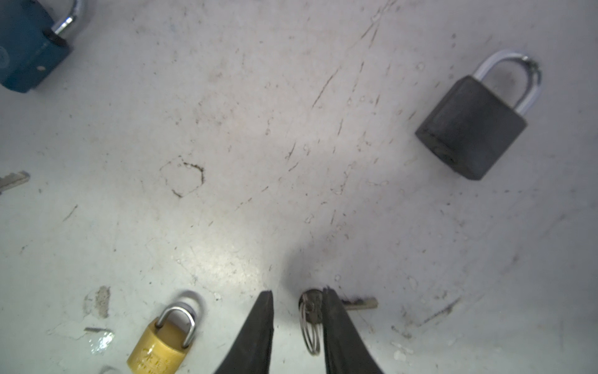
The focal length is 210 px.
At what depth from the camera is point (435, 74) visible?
0.098 metres

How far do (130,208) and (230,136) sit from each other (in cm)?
6.9

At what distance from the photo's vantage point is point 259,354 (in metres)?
0.066

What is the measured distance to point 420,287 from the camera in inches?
4.06

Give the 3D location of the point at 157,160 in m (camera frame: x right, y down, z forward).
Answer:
(-0.074, -0.011, 0.113)

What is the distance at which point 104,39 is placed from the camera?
0.370 feet

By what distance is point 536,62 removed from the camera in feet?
0.291

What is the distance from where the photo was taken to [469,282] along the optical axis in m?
0.101

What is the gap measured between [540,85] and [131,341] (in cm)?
23.8

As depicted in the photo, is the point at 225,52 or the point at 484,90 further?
the point at 225,52

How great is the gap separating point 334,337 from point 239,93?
0.348 ft

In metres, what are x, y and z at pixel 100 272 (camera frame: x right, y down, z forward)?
(-0.112, 0.049, 0.120)

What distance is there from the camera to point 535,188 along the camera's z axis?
96 mm

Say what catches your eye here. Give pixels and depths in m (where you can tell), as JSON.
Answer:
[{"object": "blue padlock", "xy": [29, 48]}, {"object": "key", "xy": [312, 305], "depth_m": 0.108}, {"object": "gold padlock", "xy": [161, 343], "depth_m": 0.107}, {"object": "worktop", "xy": [291, 162], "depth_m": 0.106}, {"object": "black padlock", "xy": [470, 129], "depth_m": 0.087}]

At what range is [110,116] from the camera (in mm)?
115

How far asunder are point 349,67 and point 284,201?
0.069m
